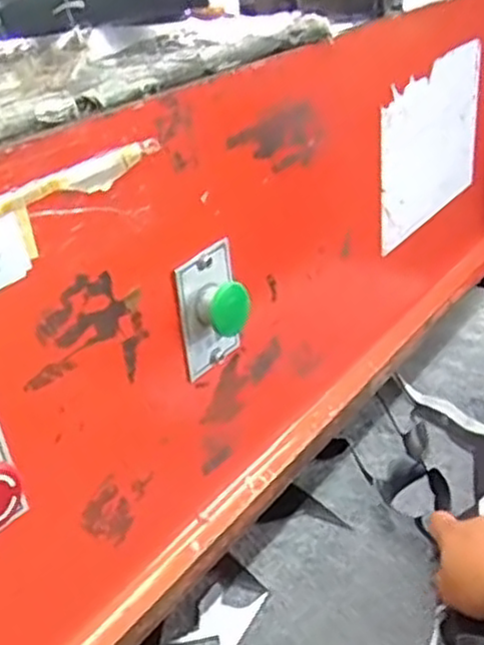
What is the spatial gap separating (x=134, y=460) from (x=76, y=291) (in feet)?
0.452

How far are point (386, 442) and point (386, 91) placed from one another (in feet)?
1.135

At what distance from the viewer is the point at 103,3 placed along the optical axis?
19.63 inches

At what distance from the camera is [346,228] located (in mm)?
693

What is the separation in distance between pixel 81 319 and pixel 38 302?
34 millimetres

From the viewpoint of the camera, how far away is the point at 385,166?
72.2 cm

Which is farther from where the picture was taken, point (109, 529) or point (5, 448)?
point (109, 529)

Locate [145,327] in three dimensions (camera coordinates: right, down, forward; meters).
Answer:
(-0.063, 0.003, 0.489)

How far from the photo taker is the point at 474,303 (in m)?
1.001

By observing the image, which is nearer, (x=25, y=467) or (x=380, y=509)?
(x=25, y=467)

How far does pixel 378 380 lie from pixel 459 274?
254 millimetres

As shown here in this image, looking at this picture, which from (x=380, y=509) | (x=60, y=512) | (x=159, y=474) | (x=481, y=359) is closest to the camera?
(x=60, y=512)

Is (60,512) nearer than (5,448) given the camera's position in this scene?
No

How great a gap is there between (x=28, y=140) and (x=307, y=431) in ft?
1.297

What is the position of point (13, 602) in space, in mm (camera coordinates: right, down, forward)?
(-140, 172, 453)

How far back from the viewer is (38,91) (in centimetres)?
42.2

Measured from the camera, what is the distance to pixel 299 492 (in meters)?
0.704

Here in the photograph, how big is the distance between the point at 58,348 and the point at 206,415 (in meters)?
0.167

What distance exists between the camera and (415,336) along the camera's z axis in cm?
83.1

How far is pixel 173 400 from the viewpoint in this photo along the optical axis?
539 millimetres

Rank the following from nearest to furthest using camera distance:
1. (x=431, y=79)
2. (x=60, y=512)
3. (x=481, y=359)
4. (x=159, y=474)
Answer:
(x=60, y=512), (x=159, y=474), (x=431, y=79), (x=481, y=359)

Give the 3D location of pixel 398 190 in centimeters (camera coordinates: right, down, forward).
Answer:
(15.8, -13.2, 75.2)

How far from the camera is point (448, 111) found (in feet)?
2.636
